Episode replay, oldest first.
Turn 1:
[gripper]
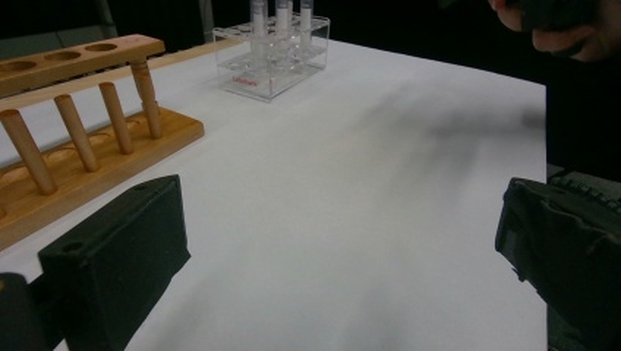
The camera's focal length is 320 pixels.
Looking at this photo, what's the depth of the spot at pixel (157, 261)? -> 7.4 cm.
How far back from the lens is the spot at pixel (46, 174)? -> 21.0 cm.
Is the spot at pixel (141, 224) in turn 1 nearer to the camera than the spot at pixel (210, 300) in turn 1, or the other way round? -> The spot at pixel (141, 224) in turn 1.
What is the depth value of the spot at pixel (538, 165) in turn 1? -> 29.9 cm.
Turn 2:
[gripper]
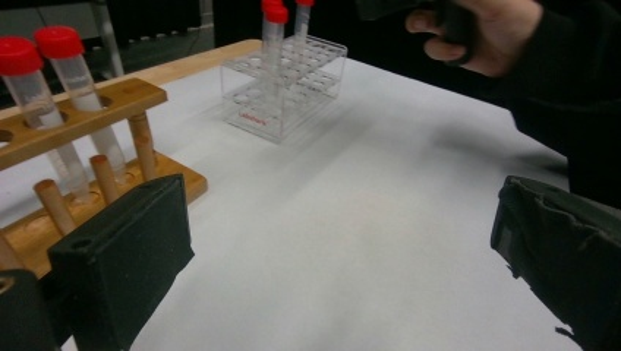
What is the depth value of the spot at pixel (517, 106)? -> 35.5 cm.
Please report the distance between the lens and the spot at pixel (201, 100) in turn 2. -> 41.2 cm.
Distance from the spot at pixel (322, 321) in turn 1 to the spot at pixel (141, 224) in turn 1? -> 12.9 cm.
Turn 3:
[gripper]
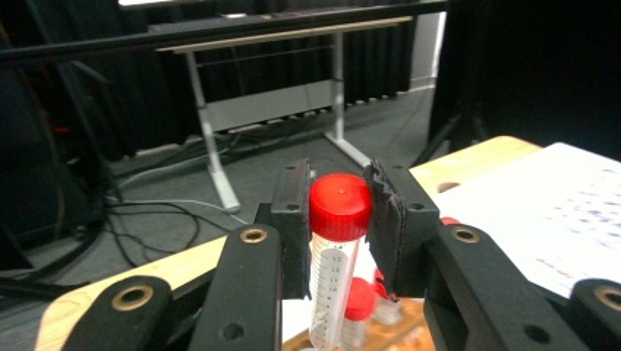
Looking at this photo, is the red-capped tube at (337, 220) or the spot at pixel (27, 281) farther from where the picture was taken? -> The spot at pixel (27, 281).
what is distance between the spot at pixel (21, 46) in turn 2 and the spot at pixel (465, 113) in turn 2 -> 49.1 cm.
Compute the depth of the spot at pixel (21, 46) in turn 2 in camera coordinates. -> 16.1 cm.
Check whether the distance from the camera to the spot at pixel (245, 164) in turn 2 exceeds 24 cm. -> Yep.
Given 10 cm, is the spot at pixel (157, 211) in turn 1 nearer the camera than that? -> Yep.
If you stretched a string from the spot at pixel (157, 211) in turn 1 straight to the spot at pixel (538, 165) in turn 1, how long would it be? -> 33.8 cm.
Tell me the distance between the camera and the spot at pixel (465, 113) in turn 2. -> 47.4 cm.
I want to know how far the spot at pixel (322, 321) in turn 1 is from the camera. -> 16.9 cm.
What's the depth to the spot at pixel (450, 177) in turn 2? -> 34.3 cm.
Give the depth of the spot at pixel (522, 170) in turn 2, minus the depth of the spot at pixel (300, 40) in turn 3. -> -158.8 cm.
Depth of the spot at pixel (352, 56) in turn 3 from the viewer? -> 224.3 cm.
